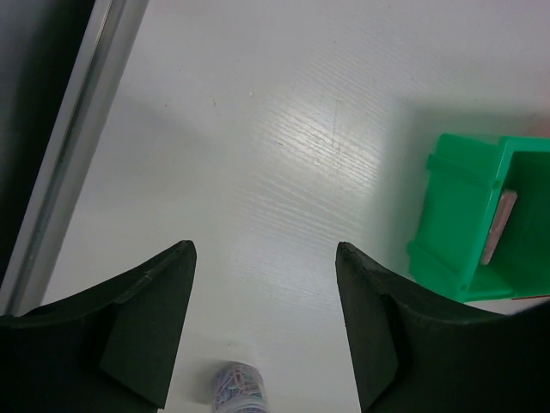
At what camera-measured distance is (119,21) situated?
22.4 centimetres

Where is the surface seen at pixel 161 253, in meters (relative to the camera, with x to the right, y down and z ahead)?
(-0.044, 0.016, 0.129)

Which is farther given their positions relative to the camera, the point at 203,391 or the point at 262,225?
the point at 203,391

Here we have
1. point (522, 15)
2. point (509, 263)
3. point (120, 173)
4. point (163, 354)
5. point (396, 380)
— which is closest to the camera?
point (396, 380)

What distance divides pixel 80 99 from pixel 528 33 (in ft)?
1.21

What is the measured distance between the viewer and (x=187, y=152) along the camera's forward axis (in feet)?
0.85

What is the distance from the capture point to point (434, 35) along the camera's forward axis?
0.27 meters

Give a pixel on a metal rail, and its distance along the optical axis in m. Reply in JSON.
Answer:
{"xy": [78, 146], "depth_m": 0.243}

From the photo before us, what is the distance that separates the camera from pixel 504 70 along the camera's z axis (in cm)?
29.4

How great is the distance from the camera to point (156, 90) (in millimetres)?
240

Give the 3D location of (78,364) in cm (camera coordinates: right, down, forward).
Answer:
(-3.9, 3.0, 6.6)

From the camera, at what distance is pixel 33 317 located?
0.07m

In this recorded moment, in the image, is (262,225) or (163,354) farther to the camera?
(262,225)

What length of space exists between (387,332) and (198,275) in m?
0.24

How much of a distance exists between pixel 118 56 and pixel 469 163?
0.27 meters

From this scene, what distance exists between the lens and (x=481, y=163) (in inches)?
9.57

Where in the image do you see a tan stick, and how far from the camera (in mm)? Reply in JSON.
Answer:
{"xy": [498, 225], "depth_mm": 331}

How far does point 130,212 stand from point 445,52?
289 mm

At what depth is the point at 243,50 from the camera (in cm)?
24.3
